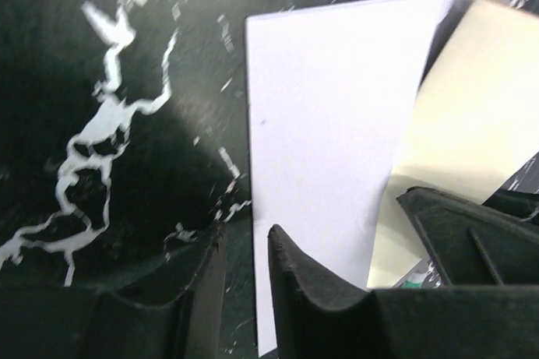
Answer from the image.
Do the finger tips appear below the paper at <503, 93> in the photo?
yes
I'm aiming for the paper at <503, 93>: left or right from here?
right
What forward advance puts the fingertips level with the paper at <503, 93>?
4.9 centimetres
